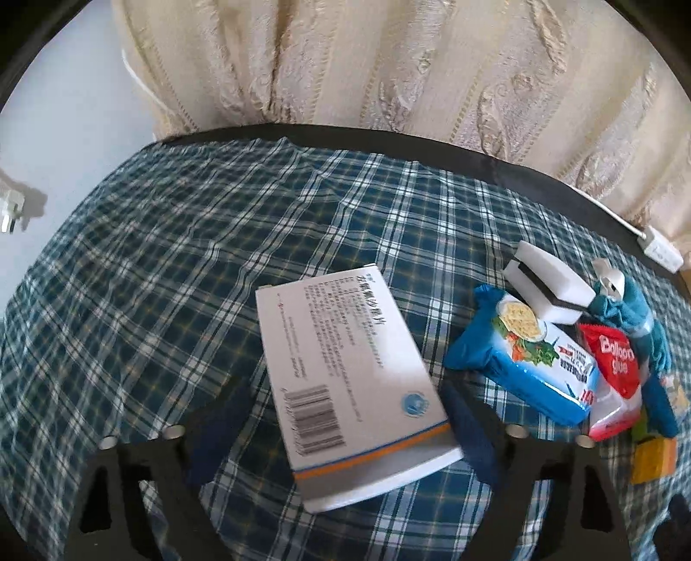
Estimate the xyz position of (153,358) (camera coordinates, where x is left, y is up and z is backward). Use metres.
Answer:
(0.109, -0.031, -0.119)

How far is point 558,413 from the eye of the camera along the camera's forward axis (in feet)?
0.325

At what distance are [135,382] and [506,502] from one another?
17.0 centimetres

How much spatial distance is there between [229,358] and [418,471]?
0.102 meters

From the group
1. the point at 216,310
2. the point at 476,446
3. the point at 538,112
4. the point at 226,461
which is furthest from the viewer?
the point at 538,112

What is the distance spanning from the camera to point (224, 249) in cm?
16.7

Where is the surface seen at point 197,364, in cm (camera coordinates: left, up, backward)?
(7.8, -3.2, -12.0)

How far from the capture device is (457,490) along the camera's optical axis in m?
0.091

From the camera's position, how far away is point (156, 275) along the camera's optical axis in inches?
6.02

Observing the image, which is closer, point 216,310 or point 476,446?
point 476,446

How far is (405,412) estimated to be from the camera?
0.095 m

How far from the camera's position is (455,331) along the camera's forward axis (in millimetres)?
138

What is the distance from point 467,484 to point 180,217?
0.893 feet

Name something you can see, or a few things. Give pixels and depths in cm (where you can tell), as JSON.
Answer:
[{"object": "white medicine box", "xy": [346, 384], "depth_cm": 10.0}, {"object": "blue cloth", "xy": [635, 311]}, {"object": "white sponge", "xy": [549, 289], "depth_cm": 11.1}, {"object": "blue cracker packet", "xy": [523, 363], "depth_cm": 10.4}, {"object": "red Balloon glue packet", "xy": [613, 371]}, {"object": "plaid tablecloth", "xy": [173, 281], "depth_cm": 15.1}]

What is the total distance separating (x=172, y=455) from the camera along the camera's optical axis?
2.18 inches

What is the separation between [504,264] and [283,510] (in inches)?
7.88

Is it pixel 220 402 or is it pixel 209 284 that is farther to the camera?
pixel 209 284

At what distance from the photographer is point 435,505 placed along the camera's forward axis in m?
0.087
